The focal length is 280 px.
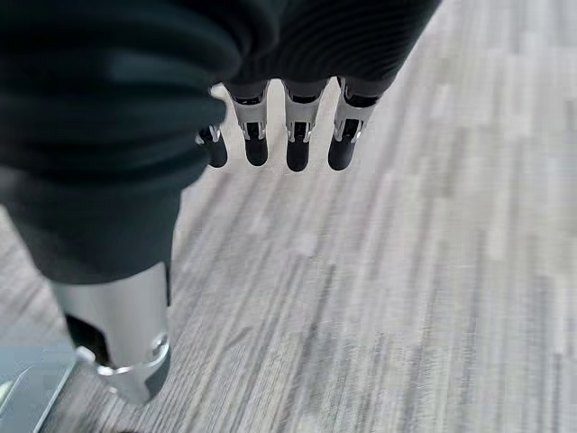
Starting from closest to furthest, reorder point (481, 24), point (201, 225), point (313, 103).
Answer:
point (313, 103) → point (201, 225) → point (481, 24)

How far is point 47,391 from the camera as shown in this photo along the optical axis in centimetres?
40.5

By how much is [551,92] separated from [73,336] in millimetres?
1069

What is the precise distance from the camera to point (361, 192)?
1.987 feet

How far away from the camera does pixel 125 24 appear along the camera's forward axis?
41mm

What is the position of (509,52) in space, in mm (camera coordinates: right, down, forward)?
(649, -491, 772)

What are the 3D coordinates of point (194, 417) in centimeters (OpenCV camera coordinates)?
(-12.4, 28.9, 44.1)

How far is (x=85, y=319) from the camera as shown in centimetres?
6.2

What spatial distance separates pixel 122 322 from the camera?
64 mm

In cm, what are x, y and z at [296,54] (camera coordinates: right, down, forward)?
(0.5, -4.0, 6.5)

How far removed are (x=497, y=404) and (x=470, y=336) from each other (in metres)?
0.105

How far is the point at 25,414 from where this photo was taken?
37.7 cm

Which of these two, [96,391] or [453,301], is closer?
[96,391]

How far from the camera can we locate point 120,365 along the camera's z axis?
0.069 m

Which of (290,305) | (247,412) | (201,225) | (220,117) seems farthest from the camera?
(201,225)

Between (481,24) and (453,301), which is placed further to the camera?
(481,24)

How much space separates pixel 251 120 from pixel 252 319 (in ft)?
1.363

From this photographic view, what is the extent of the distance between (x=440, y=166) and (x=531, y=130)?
0.867ft

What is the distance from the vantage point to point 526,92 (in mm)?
716

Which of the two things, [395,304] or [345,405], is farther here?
[395,304]

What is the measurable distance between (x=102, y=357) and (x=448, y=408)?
55.8 cm

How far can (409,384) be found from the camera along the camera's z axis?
18.23 inches

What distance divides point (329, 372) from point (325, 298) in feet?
0.394
